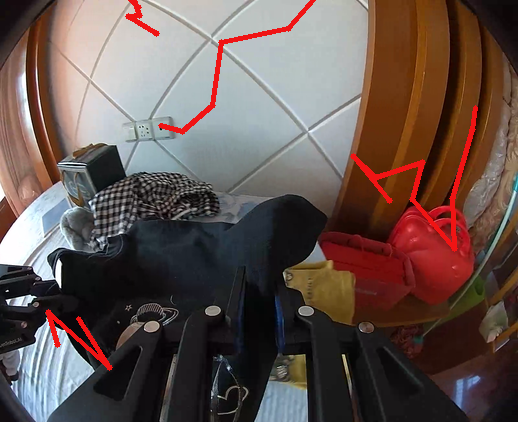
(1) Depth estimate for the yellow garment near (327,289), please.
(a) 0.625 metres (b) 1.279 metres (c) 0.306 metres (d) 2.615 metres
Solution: (c)
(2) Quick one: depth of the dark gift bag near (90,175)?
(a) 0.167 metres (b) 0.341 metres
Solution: (b)
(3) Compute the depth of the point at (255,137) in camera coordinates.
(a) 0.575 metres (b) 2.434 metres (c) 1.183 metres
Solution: (a)
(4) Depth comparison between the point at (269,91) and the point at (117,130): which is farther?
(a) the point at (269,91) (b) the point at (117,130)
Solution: (b)
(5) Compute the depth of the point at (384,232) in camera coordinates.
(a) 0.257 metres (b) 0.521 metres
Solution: (b)
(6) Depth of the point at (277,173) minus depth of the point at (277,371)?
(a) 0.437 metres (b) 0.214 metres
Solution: (a)
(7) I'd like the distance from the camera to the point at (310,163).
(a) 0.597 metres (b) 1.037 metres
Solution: (a)
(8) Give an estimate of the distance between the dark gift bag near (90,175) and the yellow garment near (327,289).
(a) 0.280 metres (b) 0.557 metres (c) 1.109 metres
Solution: (b)
